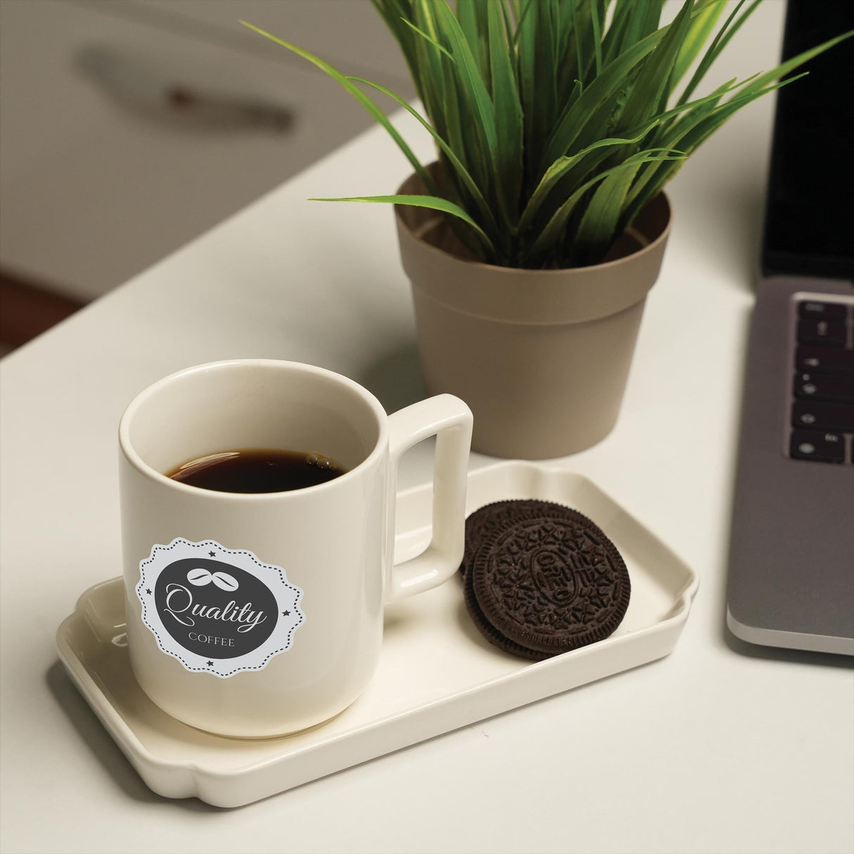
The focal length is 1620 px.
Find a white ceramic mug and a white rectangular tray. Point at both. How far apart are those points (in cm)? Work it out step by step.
White ceramic mug: at (272, 554), depth ≈ 39.0 cm
White rectangular tray: at (410, 662), depth ≈ 45.5 cm
Offset across the image ≈ 4.8 cm
Depth offset = 45.5 − 39.0 = 6.5 cm
Total distance = √(offset across the image² + depth offset²) = √(4.8² + 6.5²) = 8.1 cm
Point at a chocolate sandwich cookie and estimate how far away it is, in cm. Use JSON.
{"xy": [550, 582], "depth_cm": 46.4}
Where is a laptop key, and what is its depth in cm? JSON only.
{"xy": [817, 446], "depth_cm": 53.4}
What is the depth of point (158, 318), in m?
0.617
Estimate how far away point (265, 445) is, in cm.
44.0
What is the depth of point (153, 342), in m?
0.602
